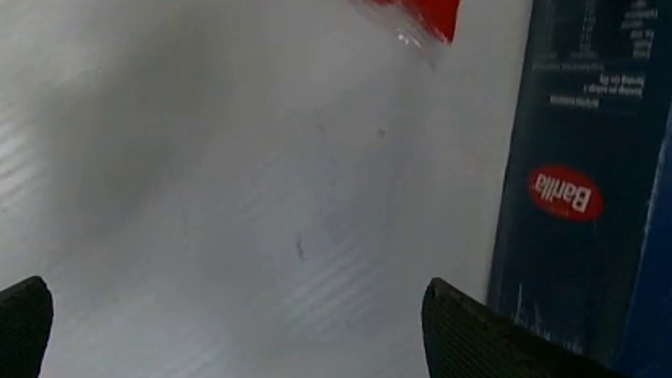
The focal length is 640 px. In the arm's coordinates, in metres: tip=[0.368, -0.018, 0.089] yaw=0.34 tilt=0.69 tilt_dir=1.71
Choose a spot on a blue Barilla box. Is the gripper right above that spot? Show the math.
Blue Barilla box: at (635, 257)
Where the gripper would land: (206, 220)
Offset right in the picture ≈ 0.115 m
Offset up in the picture ≈ -0.001 m
Picture right, in the arm's axes = (cos(yaw), sin(yaw)) = (cos(0.34), sin(0.34)) = (0.943, 0.333)
Picture up, in the arm's axes = (-sin(yaw), cos(yaw)) = (-0.333, 0.943)
Move = offset right × picture right + offset up × picture up = 0.115 × (0.943, 0.333) + (-0.001) × (-0.333, 0.943) = (0.109, 0.037) m
Target = tip + move = (0.368, -0.018) + (0.109, 0.037) = (0.477, 0.019) m
Distance to move = √(0.109² + 0.037²) = 0.115 m
Lined up (within 0.02 m)? 0.115 ≥ 0.02, so no
